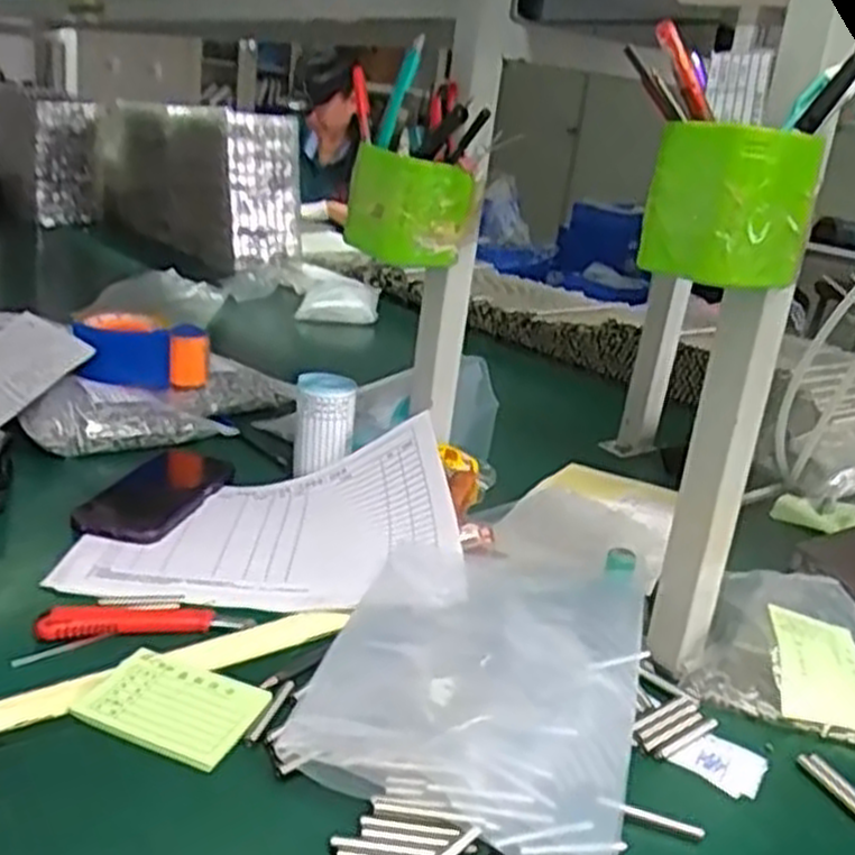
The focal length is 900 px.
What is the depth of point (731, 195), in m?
0.463
